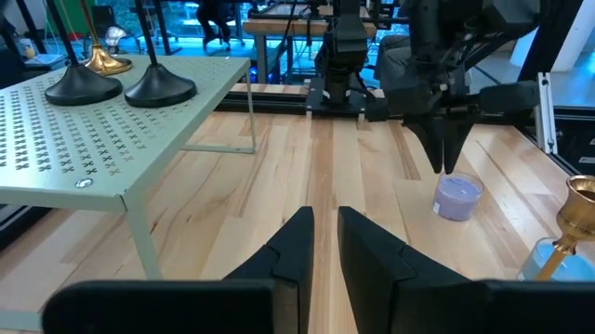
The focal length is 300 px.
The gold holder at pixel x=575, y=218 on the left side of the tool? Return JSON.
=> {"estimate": false}
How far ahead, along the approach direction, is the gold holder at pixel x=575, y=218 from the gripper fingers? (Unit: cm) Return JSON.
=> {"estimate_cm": 5.5}
